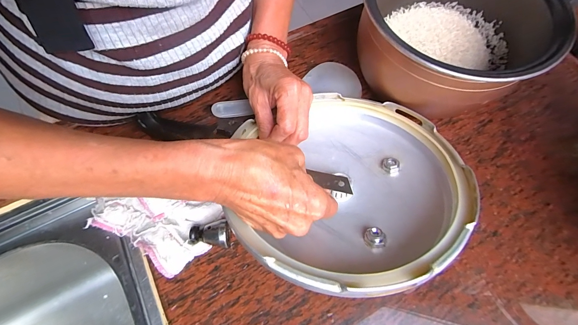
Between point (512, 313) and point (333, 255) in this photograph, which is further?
point (512, 313)

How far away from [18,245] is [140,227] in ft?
0.511

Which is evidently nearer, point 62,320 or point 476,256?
point 476,256

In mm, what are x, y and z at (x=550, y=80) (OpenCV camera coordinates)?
(349, -109, 363)

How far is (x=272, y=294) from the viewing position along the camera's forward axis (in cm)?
26.4

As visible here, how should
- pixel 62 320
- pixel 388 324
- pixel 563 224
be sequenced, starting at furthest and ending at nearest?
pixel 62 320, pixel 563 224, pixel 388 324

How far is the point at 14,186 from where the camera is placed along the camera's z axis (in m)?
0.150

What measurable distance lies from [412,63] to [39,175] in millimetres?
292

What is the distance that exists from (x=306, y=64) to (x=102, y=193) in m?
0.296

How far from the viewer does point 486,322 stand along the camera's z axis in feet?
0.841

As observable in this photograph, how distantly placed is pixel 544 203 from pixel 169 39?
425 mm

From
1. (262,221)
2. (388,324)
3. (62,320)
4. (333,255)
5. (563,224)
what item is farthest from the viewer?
(62,320)

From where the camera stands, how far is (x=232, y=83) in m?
0.362

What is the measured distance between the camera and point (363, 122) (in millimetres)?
335

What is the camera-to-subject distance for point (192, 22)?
0.825ft

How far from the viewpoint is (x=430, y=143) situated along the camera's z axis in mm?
277

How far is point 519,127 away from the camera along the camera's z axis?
341mm

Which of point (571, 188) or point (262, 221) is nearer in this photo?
point (262, 221)

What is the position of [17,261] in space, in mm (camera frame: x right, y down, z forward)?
(-431, 157, 432)

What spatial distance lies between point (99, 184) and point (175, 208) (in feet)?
0.391

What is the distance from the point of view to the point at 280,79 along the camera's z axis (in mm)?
260

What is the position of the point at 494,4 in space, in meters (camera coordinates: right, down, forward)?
(0.249, -0.192, 0.331)

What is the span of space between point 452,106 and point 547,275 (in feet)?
0.623
